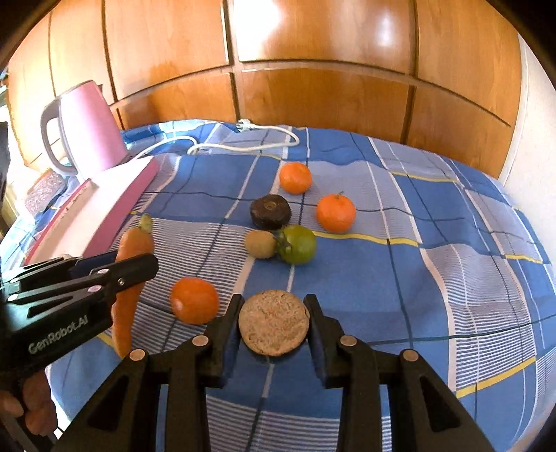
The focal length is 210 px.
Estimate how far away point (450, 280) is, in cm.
13.9
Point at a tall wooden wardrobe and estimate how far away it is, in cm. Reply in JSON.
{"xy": [312, 70], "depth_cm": 31.8}
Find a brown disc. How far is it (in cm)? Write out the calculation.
Location: (273, 323)
Endpoints: (238, 323), (309, 323)
Size in the image = 309 - 238 = 71 px
True size ≈ 3.2 cm
Distance = focal length × true size / size in the image = 210 × 3.2 / 71 = 9.5 cm
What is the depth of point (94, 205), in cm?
26.6
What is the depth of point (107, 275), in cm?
8.7
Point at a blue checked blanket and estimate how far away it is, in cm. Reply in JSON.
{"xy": [417, 278], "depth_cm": 15.2}
